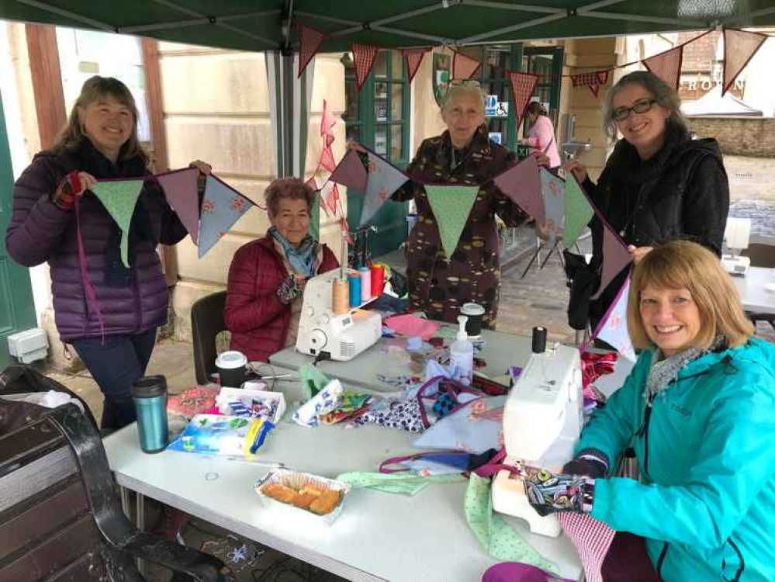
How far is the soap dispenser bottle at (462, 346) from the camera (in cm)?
202.9
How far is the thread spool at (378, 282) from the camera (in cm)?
252.7
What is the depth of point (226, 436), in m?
1.672
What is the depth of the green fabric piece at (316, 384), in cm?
199.1
